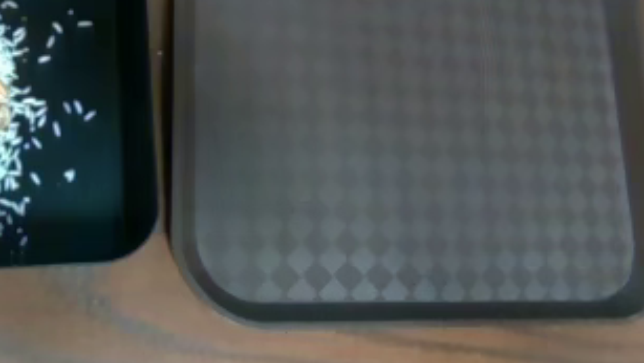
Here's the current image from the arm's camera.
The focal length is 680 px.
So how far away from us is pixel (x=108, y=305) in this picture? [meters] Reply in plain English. The z-distance from the camera to pixel (x=108, y=305) is 0.313 m.
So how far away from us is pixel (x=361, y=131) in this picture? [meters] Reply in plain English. The z-distance from the camera to pixel (x=361, y=131) is 0.382 m.
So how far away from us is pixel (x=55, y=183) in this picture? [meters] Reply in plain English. The z-distance from the camera to pixel (x=55, y=183) is 0.309 m.
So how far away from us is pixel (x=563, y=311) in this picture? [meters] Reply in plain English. The z-distance from the camera to pixel (x=563, y=311) is 0.411 m.
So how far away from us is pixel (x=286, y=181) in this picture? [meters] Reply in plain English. The z-distance from the camera to pixel (x=286, y=181) is 0.358 m.
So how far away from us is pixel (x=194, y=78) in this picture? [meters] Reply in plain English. The z-distance from the camera to pixel (x=194, y=78) is 0.346 m.
